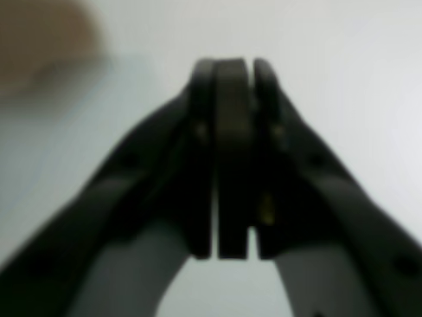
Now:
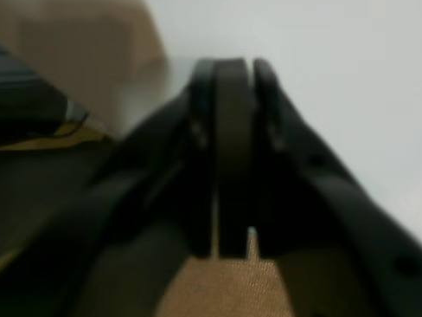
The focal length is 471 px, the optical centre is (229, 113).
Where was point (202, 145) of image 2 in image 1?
on the gripper
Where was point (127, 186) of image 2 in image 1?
on the gripper
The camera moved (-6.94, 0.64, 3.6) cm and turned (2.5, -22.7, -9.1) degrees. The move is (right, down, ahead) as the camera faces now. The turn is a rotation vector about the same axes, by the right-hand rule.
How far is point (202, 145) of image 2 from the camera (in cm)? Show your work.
Match in image 1: it moves with the camera, so can't triangulate
Depth by eye ≈ 9.6 cm
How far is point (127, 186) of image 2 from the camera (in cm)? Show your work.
Match in image 1: it moves with the camera, so can't triangulate
Depth by eye ≈ 7.8 cm
